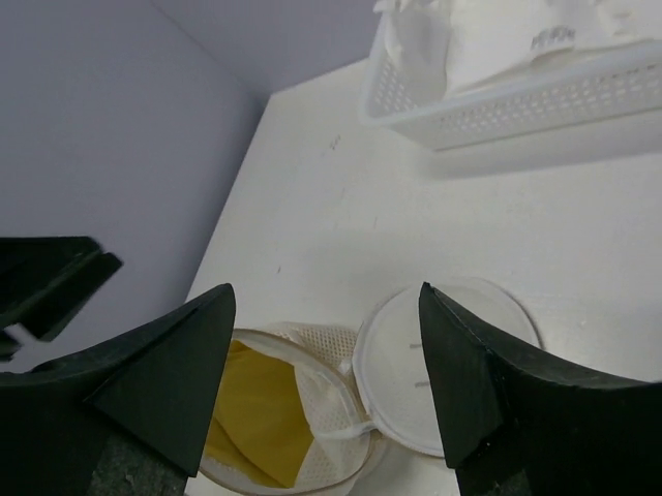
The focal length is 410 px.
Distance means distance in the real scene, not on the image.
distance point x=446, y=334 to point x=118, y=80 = 754 mm
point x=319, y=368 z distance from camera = 371 mm
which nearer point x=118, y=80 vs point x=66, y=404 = point x=66, y=404
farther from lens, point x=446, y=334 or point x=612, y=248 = point x=612, y=248
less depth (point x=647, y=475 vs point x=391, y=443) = point x=647, y=475
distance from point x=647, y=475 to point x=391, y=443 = 366 mm
